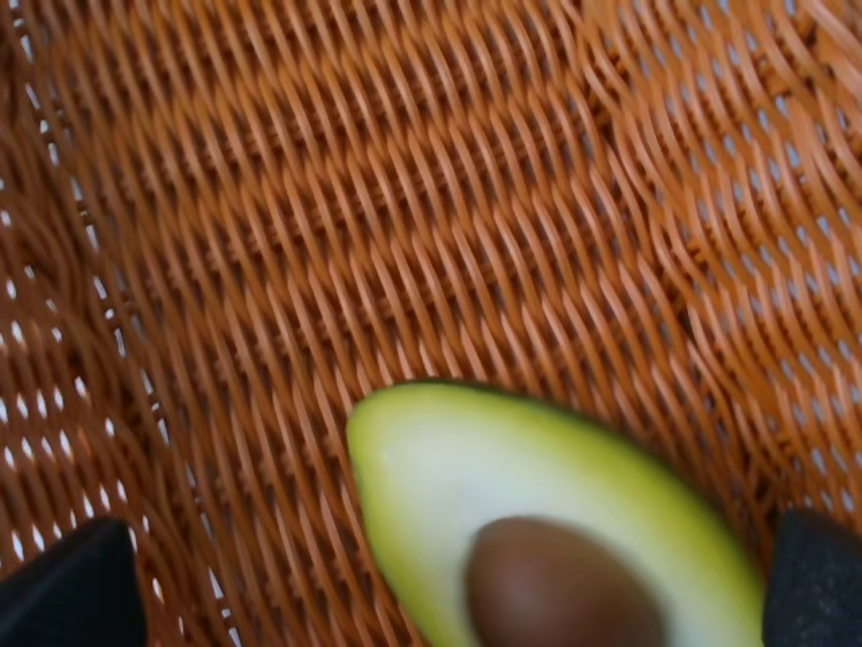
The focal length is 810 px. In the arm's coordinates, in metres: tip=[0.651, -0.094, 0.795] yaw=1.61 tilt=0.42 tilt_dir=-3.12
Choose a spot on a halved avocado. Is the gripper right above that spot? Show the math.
Halved avocado: at (453, 457)
Going straight down, the gripper lands at: (452, 504)
Error right in the image: about 0.000 m
Error up in the image: about 0.008 m
Image right, in the arm's axes = (cos(yaw), sin(yaw)) = (cos(1.61), sin(1.61)) = (-0.039, 0.999)
Image up, in the arm's axes = (-sin(yaw), cos(yaw)) = (-0.999, -0.039)
Move = error right * image right + error up * image up = 0.000 * (-0.039, 0.999) + 0.008 * (-0.999, -0.039) = (-0.008, 0.000) m
New position = tip + move = (0.651, -0.094) + (-0.008, 0.000) = (0.643, -0.094) m
Distance to move = sqrt((-0.008)^2 + 0.000^2) = 0.008 m
Lined up (within 0.02 m)? 0.008 < 0.02, so yes
